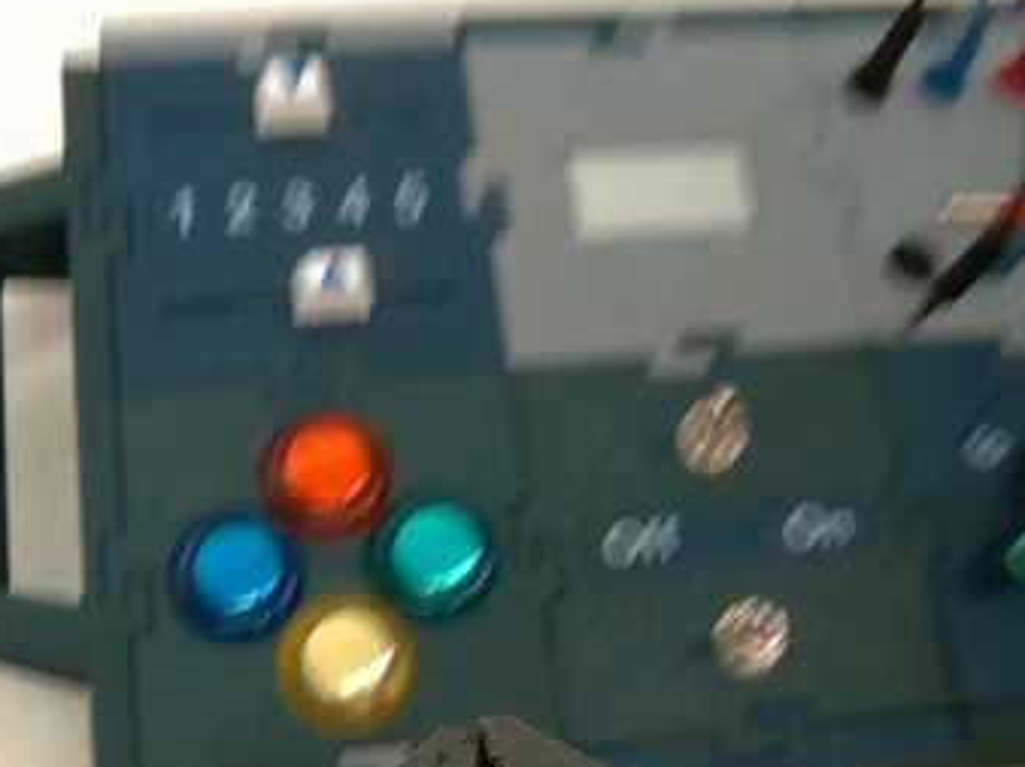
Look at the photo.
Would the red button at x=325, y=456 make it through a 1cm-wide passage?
No.

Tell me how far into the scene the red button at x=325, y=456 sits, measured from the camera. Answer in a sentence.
From the lens, the red button at x=325, y=456 is about 32cm away.

